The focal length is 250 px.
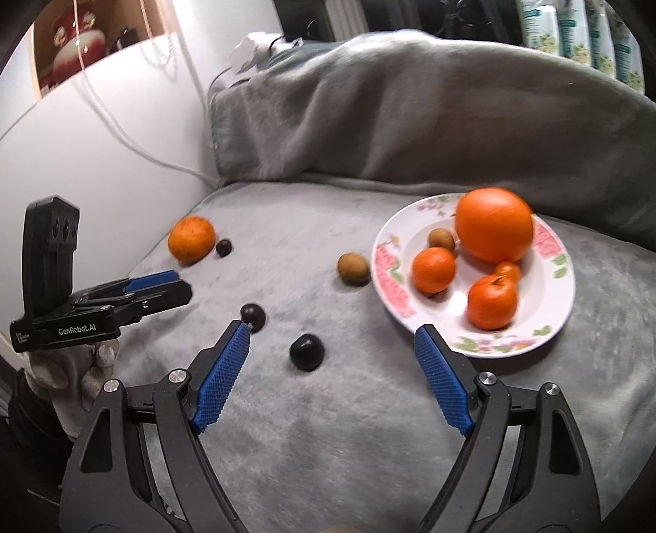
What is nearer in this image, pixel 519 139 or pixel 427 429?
pixel 427 429

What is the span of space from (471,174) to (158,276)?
36.9 cm

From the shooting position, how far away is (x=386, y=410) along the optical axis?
0.139 metres

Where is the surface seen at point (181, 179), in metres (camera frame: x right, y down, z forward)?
(-0.298, -0.160, 0.427)

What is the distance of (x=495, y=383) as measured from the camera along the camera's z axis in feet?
0.212

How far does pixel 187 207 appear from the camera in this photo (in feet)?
1.491

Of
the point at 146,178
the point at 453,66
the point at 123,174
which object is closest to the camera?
the point at 453,66

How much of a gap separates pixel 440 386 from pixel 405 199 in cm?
26.2

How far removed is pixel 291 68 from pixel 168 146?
287 mm

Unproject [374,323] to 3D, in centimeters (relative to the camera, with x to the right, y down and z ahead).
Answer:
(3.5, 5.1, 19.3)

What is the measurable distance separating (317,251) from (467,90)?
0.242 meters

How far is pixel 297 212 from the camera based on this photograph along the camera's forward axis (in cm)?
34.0

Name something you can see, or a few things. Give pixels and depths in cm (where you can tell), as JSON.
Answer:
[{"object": "brown fruit", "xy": [353, 269], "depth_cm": 21.7}, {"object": "floral plate", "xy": [550, 242]}]

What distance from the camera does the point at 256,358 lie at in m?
0.191

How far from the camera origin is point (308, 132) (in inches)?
12.61

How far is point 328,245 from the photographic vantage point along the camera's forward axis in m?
0.275

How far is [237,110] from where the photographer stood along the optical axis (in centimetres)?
37.7

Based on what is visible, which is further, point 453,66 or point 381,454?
point 453,66
